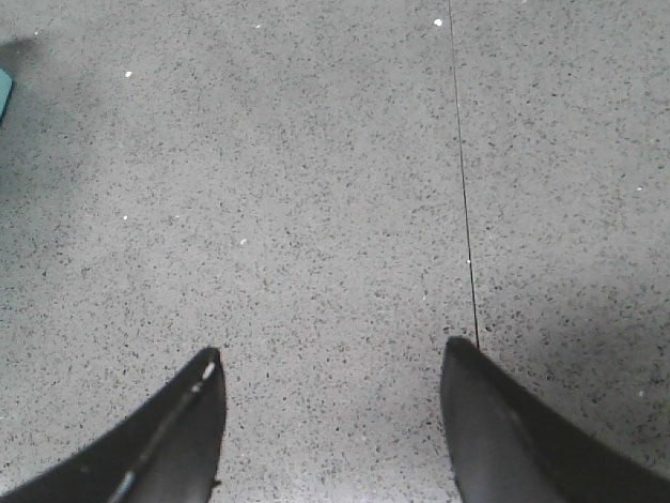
- sensor-to-pixel (607,393) distance: 27.3 centimetres
- greater camera distance (pixel (594,142), pixel (60,103)): Pixel (60,103)
- Distance (pixel (594,142), pixel (607,393)): 14.6 centimetres
